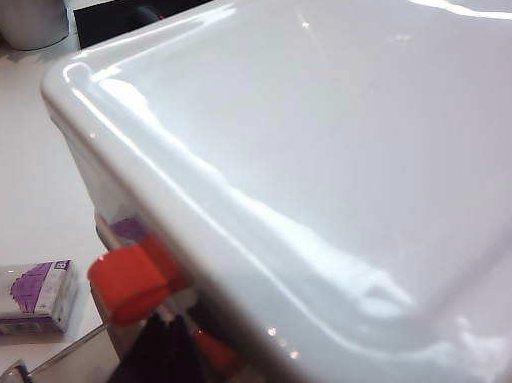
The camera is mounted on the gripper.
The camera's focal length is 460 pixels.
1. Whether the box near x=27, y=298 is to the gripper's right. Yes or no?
No.
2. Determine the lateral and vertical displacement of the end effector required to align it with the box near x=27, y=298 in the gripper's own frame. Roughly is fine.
0.13 meters to the left, 0.19 meters down.
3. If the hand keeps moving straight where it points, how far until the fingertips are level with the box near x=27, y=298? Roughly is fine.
0.17 meters.
